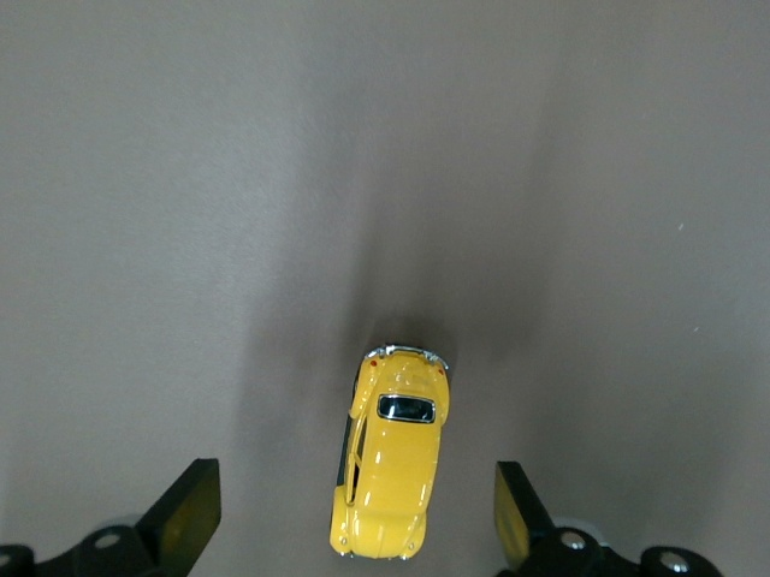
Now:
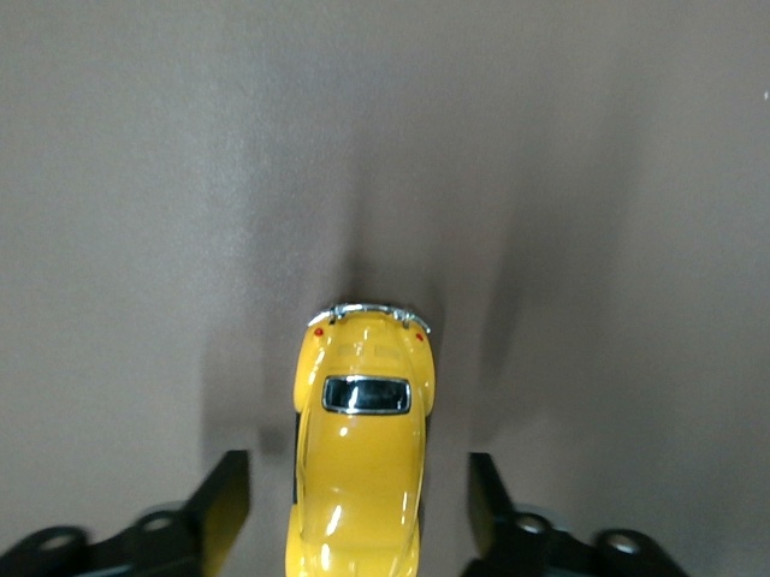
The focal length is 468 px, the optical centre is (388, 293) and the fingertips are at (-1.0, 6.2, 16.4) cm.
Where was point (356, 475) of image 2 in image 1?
[391, 463]
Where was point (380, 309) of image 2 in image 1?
[415, 350]
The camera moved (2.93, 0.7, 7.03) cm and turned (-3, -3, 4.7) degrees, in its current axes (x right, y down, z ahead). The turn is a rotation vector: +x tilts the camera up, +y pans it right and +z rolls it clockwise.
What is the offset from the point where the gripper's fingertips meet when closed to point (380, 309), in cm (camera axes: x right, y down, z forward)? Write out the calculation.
Match in image 1: (415, 350)
Lens distortion: small
With the camera's turn undone = (415, 350) rotated by (3, 3, -4.7) degrees = (443, 322)
Shift in x = 443 - 380 = 63 px
Pixels from centre = 443 - 388 = 55 px
Depth = (focal length * move right - pixels from centre * move ahead) / shift = (468 * 2.93 - 55 * 7.03) / 63 = (1371.24 - 386.65) / 63 = 984.59 / 63 = 15.6 cm
Right of the camera = (x - centre x) * depth / focal length = (380 - 388) * 15.6 / 468 = -0.3 cm
Down from the camera = (y - centre y) * depth / focal length = (309 - 293) * 15.6 / 468 = 0.5 cm
Offset = (right, down, depth) - fingertips = (-0.3, 0.5, 15.6) - (-1.0, 6.2, 16.4) = (0.7, -5.7, -0.8) cm
If I closed now, would that point be between the fingertips? no
